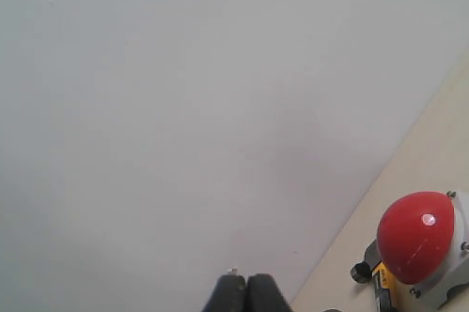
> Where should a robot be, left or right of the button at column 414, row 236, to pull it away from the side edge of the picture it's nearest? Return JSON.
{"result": "left"}
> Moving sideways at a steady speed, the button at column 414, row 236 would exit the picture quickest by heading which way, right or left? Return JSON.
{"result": "right"}
